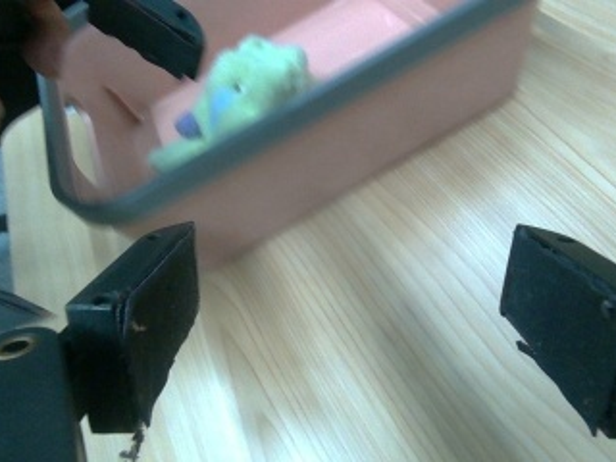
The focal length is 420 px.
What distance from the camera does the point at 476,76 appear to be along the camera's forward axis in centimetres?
22.1

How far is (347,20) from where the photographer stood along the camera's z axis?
0.33 m

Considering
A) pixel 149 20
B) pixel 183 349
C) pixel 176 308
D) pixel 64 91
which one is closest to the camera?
pixel 176 308

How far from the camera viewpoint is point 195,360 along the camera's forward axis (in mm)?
227

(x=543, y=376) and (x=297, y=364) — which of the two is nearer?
(x=543, y=376)

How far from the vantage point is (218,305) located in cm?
24.1

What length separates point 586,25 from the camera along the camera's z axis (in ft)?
0.88

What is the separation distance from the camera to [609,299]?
0.07 meters

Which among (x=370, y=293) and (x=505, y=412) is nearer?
(x=505, y=412)

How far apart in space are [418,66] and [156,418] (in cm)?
21.9

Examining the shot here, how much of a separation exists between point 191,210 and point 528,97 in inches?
8.24

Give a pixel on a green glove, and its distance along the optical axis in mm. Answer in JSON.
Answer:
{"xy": [251, 87], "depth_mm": 246}

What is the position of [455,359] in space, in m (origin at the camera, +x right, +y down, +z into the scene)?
(0.068, 0.059, 0.192)

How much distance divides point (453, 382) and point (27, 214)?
12.81 inches

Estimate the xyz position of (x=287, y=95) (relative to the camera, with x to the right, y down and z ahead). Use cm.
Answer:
(-1.2, -7.7, 23.9)

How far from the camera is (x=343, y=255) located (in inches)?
9.23

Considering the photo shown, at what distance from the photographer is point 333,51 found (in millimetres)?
317

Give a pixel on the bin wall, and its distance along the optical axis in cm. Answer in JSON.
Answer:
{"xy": [335, 174], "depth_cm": 23.2}

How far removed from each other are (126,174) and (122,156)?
2.0 cm
